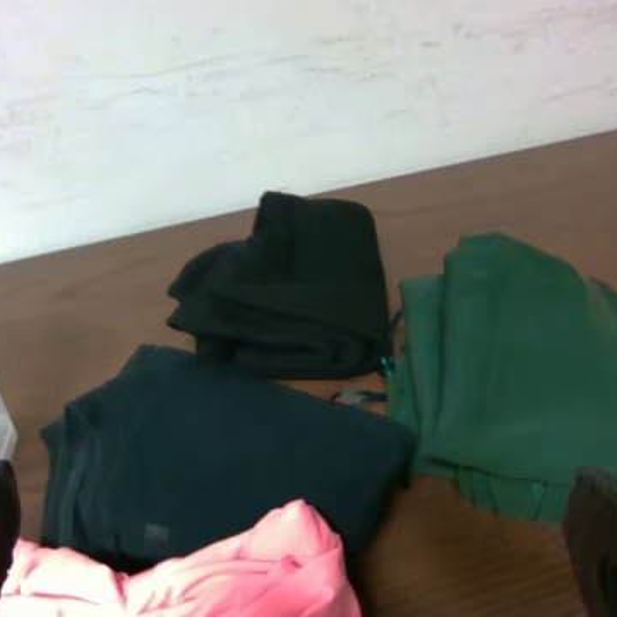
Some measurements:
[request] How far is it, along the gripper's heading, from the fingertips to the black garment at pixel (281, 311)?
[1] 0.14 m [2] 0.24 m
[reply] [2] 0.24 m
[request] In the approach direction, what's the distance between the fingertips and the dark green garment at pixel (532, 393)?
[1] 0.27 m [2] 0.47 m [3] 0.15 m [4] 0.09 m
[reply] [3] 0.15 m
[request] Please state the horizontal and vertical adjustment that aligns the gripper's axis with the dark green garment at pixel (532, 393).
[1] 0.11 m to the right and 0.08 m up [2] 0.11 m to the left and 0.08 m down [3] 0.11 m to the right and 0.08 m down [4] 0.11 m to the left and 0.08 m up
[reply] [3] 0.11 m to the right and 0.08 m down
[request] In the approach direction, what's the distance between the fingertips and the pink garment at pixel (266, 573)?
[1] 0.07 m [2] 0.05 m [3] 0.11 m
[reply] [1] 0.07 m
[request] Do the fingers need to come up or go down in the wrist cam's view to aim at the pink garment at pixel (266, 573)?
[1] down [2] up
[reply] [1] down
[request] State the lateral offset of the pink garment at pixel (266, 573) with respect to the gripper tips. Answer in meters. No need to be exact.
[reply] 0.01 m to the left.
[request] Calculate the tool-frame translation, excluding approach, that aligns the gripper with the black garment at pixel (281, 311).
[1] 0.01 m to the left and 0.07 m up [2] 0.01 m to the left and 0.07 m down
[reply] [2] 0.01 m to the left and 0.07 m down
